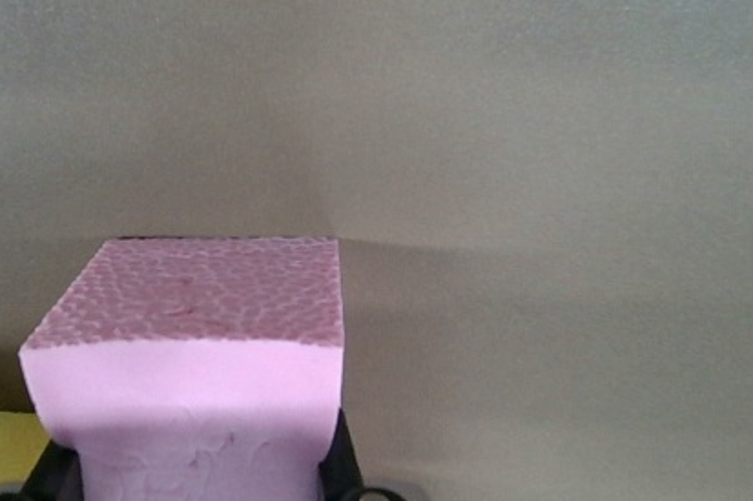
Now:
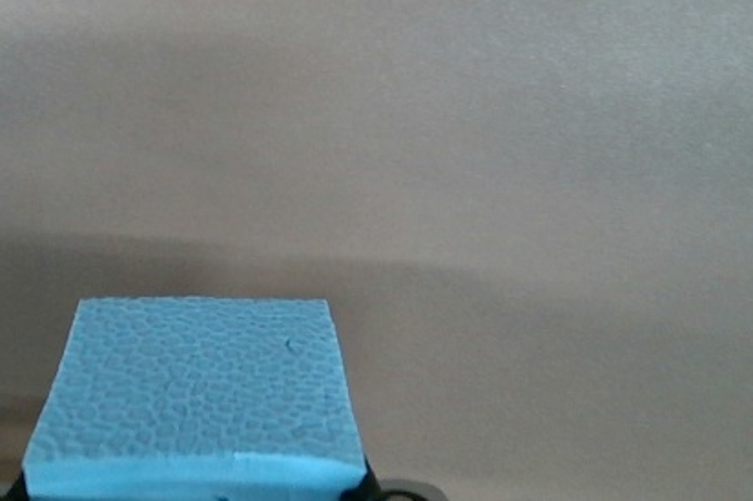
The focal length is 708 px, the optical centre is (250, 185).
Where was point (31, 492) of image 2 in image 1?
on the gripper
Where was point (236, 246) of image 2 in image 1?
out of view
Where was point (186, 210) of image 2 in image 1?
out of view
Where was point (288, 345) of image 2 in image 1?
moved
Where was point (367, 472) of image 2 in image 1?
on the gripper
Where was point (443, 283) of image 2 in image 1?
out of view
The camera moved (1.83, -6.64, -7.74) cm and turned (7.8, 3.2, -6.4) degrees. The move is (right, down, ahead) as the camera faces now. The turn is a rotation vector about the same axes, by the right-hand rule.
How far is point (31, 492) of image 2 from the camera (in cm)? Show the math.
Match in image 1: it moves with the camera, so can't triangulate
Estimated depth ≈ 12.2 cm
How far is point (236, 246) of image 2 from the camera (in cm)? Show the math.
Match in image 1: out of view, so can't triangulate
Estimated depth ≈ 23.8 cm
